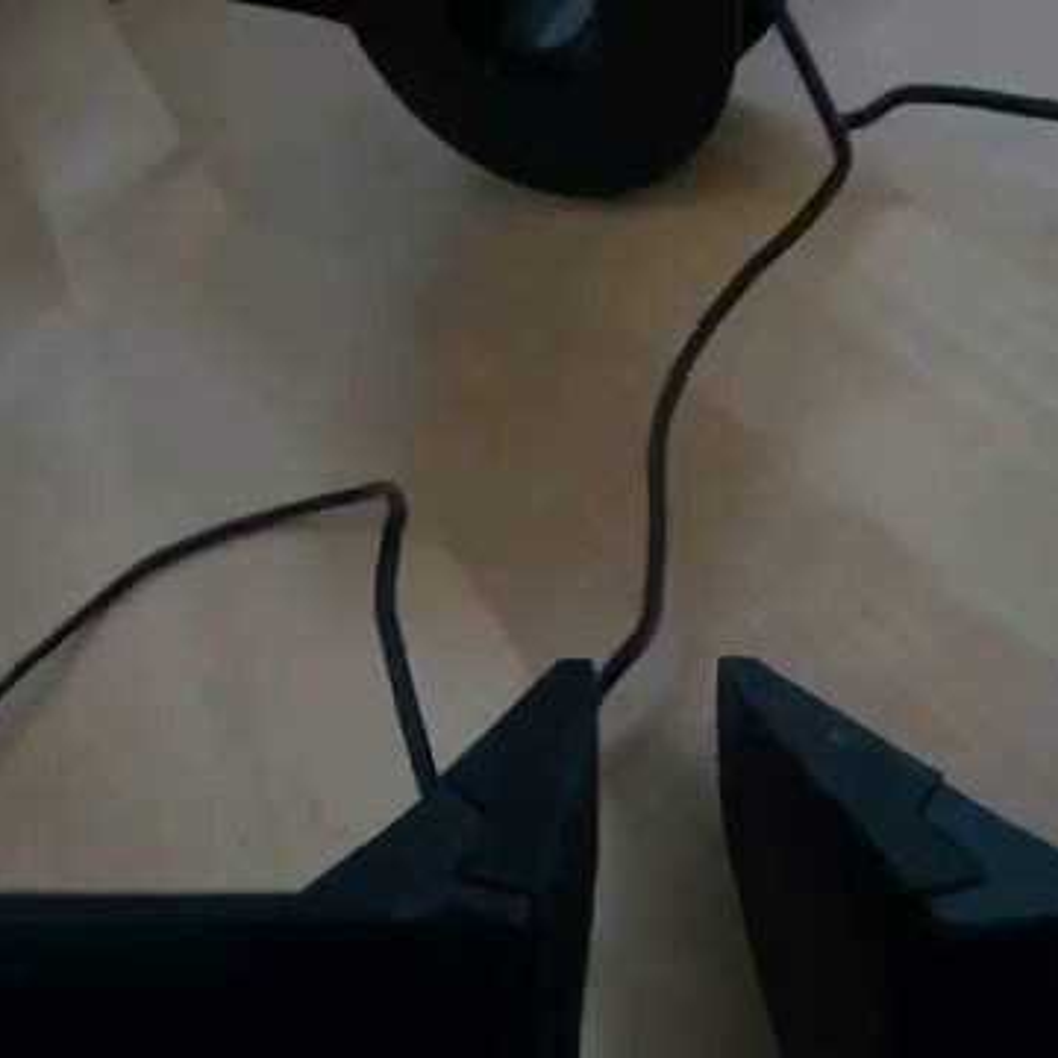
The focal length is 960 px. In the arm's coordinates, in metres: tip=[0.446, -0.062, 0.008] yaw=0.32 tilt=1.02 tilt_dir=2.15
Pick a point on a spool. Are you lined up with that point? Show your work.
Spool: pixel (556, 74)
Going straight down, the gripper lands at: (673, 718)
Gap right in the picture: about -0.002 m
Gap up in the picture: about 0.091 m
Picture right, in the arm's axes = (cos(yaw), sin(yaw)) = (cos(0.32), sin(0.32)) = (0.949, 0.315)
Picture up, in the arm's axes = (-sin(yaw), cos(yaw)) = (-0.315, 0.949)
Move = gap right * picture right + gap up * picture up = -0.002 * (0.949, 0.315) + 0.091 * (-0.315, 0.949) = (-0.031, 0.086) m
Target = tip + move = (0.446, -0.062) + (-0.031, 0.086) = (0.415, 0.024) m
Length of the move = sqrt((-0.031)^2 + 0.086^2) = 0.091 m
Lined up (within 0.02 m)? 0.091 >= 0.02, so no
